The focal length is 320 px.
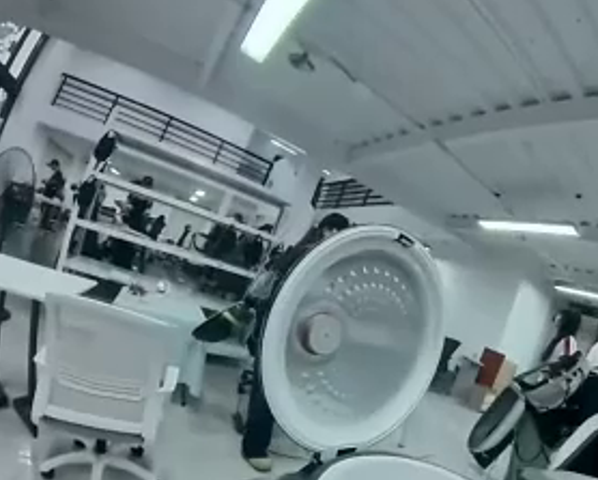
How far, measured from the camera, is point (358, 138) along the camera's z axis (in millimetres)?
3896

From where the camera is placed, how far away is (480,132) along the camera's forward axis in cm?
234.5

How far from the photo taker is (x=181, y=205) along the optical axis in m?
3.330

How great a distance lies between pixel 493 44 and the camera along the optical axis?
1.732 metres

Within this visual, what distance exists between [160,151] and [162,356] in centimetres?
260.0

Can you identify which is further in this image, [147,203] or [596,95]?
[147,203]

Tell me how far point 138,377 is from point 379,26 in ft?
7.934

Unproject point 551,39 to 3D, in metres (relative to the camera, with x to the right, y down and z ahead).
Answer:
(1.311, -1.259, 1.441)

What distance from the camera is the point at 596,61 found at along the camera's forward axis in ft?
4.405

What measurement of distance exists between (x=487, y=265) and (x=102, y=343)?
4550 millimetres

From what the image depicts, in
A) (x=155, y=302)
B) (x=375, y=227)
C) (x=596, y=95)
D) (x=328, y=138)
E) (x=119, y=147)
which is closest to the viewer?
(x=375, y=227)

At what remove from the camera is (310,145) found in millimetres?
4065

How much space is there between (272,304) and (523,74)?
240.2 cm

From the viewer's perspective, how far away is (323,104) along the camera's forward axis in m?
3.457

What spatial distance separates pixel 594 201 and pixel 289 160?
348.0 cm

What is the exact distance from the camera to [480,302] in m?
4.075

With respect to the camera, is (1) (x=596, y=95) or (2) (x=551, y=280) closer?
(1) (x=596, y=95)

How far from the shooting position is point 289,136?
397.6 cm

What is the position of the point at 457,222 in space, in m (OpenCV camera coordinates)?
(2.080, -0.300, 4.089)

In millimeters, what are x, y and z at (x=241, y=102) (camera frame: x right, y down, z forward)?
(-666, -1520, 3770)

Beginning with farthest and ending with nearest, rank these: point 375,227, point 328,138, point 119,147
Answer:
point 328,138 → point 119,147 → point 375,227

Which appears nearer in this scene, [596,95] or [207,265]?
[596,95]

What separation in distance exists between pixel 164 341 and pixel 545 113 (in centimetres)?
257.1
